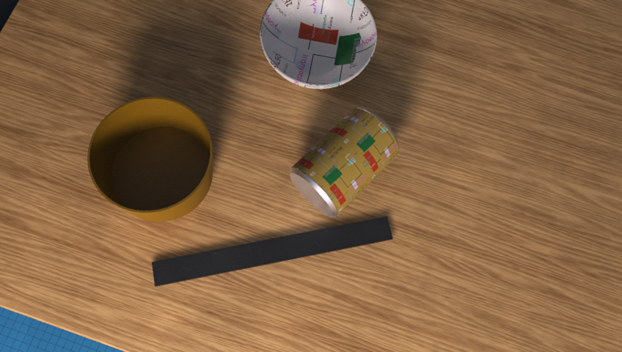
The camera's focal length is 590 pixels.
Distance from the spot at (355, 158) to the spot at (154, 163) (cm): 23.7 centimeters
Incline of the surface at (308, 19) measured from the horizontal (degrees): 40 degrees
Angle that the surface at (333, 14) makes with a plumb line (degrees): 45 degrees
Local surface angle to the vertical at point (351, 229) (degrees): 90 degrees
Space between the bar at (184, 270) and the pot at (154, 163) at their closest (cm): 4.3 centimeters
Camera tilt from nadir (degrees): 18 degrees
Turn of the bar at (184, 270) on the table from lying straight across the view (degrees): 12 degrees
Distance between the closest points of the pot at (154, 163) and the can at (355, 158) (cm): 8.6 centimeters
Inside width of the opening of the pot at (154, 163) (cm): 12.6 centimeters
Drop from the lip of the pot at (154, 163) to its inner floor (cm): 6.3 centimeters
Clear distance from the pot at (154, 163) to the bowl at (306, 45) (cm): 10.8 centimeters
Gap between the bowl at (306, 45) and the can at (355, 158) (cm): 3.4 centimeters
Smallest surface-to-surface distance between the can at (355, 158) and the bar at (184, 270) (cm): 1.5 centimeters
